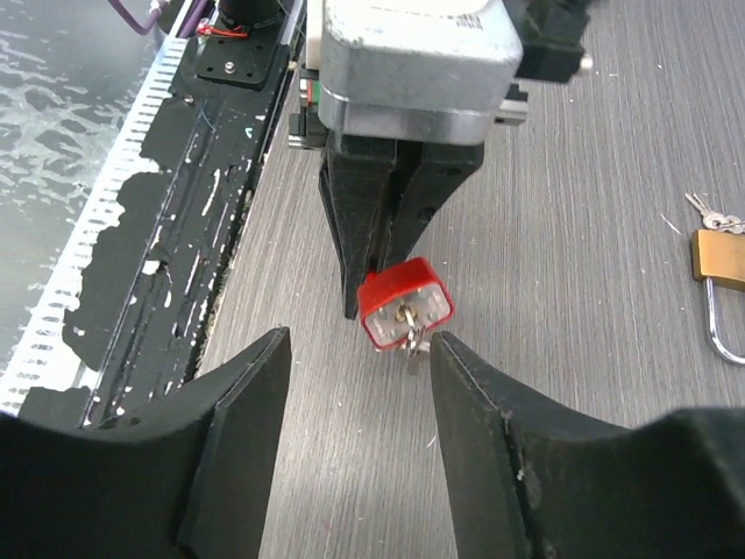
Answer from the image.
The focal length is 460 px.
(1) how much distance between gripper fingers and the key at (712, 220)
Use cm. Just the number.
Solution: 41.8
(2) Identify whether the padlock at (404, 297) is left or right of the gripper in the image.
Solution: right
(3) how far do the fingers have to go forward to get to the padlock at (404, 297)
Use cm. Just the number.
Solution: 2.1
